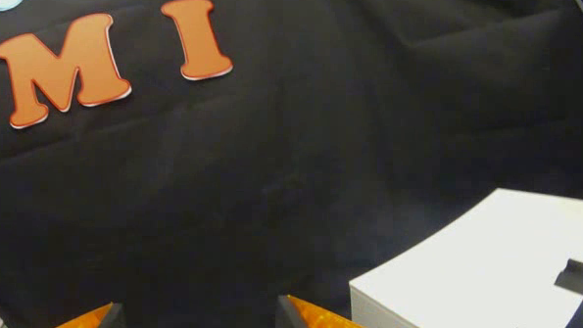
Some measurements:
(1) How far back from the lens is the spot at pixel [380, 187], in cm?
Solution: 120.6 centimeters
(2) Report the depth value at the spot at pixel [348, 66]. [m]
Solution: 1.186 meters
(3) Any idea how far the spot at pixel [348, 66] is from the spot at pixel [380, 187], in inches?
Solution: 21.1 inches
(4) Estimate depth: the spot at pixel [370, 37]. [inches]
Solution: 45.0 inches
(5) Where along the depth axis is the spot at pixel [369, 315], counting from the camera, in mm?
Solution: 478 millimeters
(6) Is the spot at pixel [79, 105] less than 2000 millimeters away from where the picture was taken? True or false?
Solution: true
